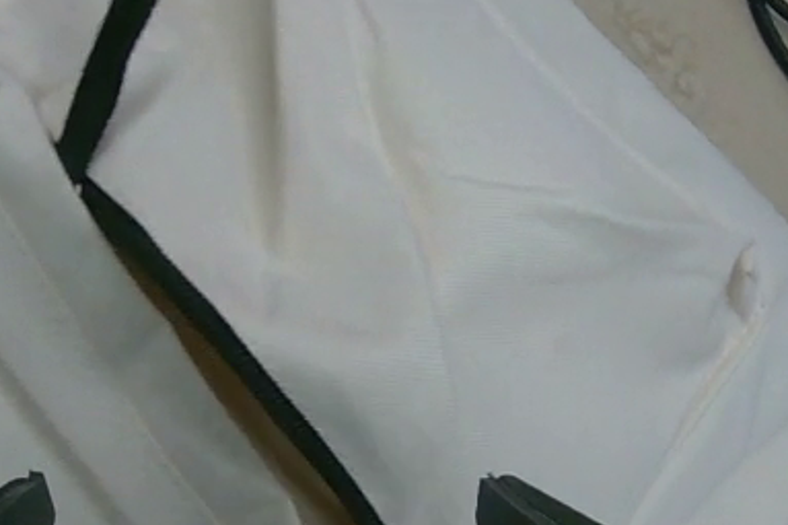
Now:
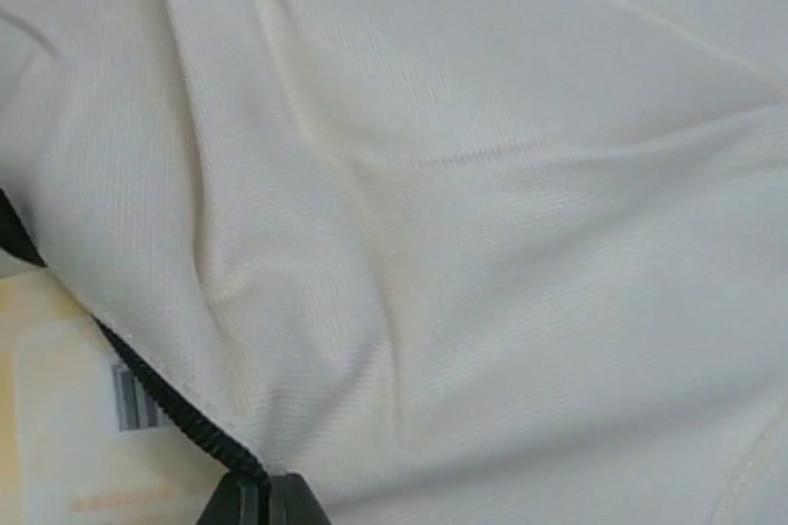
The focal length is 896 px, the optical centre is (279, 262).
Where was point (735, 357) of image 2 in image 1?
[651, 421]
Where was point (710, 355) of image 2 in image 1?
[631, 413]
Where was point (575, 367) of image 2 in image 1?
[520, 388]
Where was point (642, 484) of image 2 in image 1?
hidden
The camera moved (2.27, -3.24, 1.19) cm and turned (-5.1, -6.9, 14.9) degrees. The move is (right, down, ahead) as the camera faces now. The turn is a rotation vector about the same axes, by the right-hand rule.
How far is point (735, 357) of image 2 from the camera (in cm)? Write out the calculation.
Same point in image 1: (651, 421)
Lens distortion: small
With the camera's turn undone = (651, 421) rotated by (5.1, 6.9, -14.9) degrees = (801, 227)
Shift in y = 227 - 357 = -130 px
Pixels from centre = 227 - 262 = -35 px
Depth = (focal length * move down - pixels from centre * move ahead) / shift = (896 * (-3.24) - (-35) * 1.19) / (-130) = (-2903.04 - (-41.65)) / (-130) = -2861.39 / (-130) = 22.0 cm
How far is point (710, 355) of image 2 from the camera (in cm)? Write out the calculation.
Same point in image 1: (631, 413)
Lens distortion: small
With the camera's turn undone = (631, 413) rotated by (5.1, 6.9, -14.9) degrees = (777, 225)
Shift in y = 225 - 355 = -130 px
Pixels from centre = 225 - 262 = -37 px
Depth = (focal length * move down - pixels from centre * move ahead) / shift = (896 * (-3.24) - (-37) * 1.19) / (-130) = (-2903.04 - (-44.03)) / (-130) = -2859.01 / (-130) = 22.0 cm
